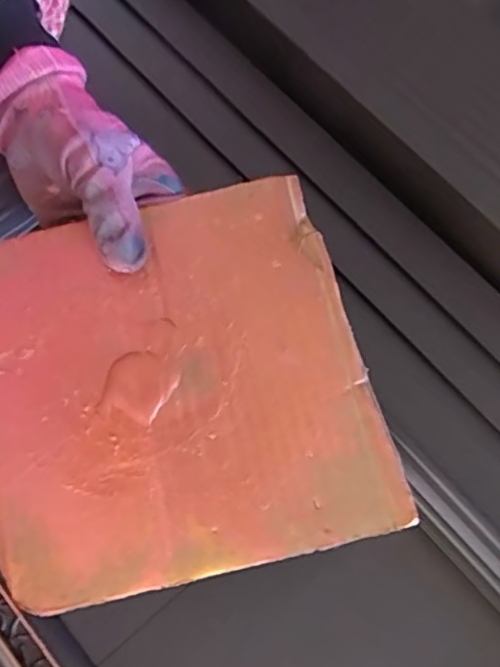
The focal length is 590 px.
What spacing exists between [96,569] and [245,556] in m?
0.063

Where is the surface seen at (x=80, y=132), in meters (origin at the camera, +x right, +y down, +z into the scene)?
(-0.079, -0.093, 0.282)

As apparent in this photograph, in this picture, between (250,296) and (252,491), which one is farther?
(250,296)

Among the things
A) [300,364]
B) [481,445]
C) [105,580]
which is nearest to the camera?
[105,580]

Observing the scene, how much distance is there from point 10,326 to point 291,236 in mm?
142

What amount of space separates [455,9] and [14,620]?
0.416m

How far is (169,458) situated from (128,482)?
0.020m

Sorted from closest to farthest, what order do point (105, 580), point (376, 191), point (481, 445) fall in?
point (105, 580), point (481, 445), point (376, 191)

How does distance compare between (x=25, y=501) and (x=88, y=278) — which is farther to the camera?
(x=88, y=278)

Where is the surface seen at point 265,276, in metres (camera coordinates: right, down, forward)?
(0.007, -0.027, 0.284)

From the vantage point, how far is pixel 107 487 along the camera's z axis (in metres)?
0.252

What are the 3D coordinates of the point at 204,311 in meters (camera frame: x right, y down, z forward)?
(-0.021, -0.010, 0.279)

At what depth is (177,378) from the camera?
0.875 ft

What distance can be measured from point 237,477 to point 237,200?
5.39 inches

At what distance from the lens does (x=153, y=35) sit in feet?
1.282

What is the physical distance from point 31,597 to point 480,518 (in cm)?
20.7

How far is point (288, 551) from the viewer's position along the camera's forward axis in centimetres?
23.7

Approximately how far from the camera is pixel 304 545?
237 mm

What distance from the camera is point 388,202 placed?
1.136ft

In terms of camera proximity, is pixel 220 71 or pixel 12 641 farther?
pixel 220 71

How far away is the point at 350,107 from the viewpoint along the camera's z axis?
0.343m

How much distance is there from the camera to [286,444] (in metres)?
0.253

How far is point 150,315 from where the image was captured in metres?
0.280
